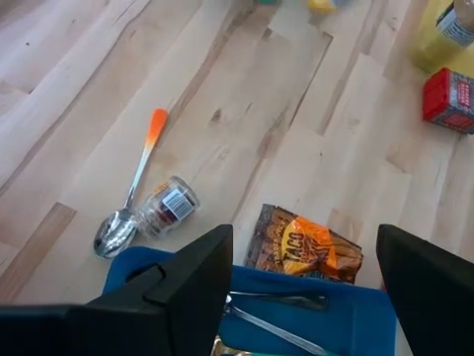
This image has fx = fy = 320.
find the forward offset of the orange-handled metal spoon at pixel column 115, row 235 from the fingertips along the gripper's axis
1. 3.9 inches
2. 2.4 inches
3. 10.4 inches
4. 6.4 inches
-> 4
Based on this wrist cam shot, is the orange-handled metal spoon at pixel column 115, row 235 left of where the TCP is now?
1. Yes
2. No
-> 1
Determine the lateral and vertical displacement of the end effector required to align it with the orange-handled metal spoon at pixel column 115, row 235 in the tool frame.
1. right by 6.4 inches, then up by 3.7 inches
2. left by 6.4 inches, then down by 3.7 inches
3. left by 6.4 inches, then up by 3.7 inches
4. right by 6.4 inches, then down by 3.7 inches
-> 2
